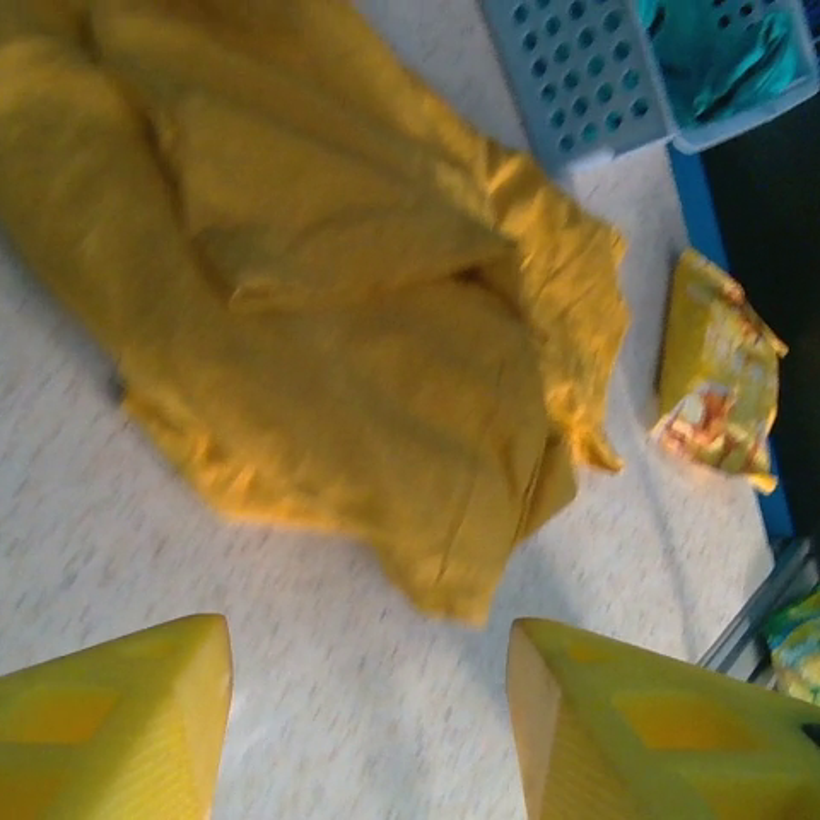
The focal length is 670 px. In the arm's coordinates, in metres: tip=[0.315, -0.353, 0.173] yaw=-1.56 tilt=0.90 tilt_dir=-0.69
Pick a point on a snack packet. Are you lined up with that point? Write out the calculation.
Snack packet: pixel (716, 368)
Where the gripper would land, going straight down: (65, 577)
Offset right in the image: about 0.401 m
Offset up in the image: about 0.123 m
Image right, in the arm's axes = (cos(yaw), sin(yaw)) = (cos(-1.56), sin(-1.56)) = (0.011, -1.000)
Image up, in the arm's axes = (-sin(yaw), cos(yaw)) = (1.000, 0.011)
Move = offset right * image right + offset up * image up = 0.401 * (0.011, -1.000) + 0.123 * (1.000, 0.011) = (0.127, -0.400) m
Target = tip + move = (0.315, -0.353) + (0.127, -0.400) = (0.442, -0.753) m
Length of the move = sqrt(0.127^2 + (-0.400)^2) = 0.420 m
Lined up (within 0.02 m)? 0.420 >= 0.02, so no
